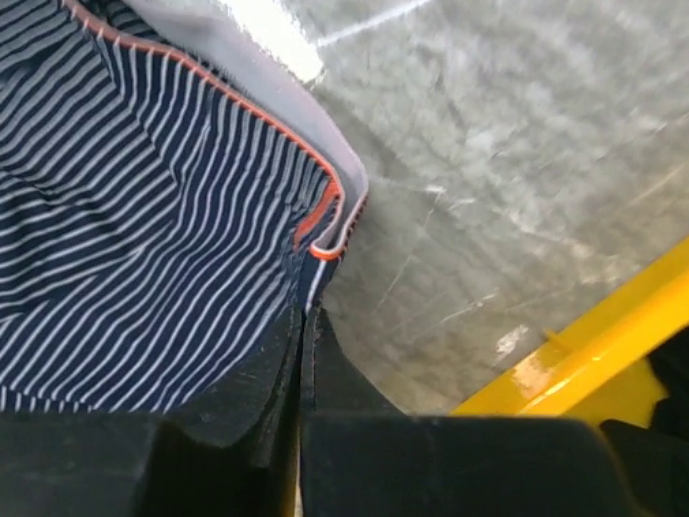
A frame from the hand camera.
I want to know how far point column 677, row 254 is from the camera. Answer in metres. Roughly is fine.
0.25 metres
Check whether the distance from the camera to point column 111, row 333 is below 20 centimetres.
nope
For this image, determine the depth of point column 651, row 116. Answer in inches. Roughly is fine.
10 inches
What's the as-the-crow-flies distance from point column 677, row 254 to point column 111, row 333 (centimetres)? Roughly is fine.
27 centimetres
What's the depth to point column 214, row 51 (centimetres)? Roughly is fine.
24 centimetres
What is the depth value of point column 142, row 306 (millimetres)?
256 millimetres
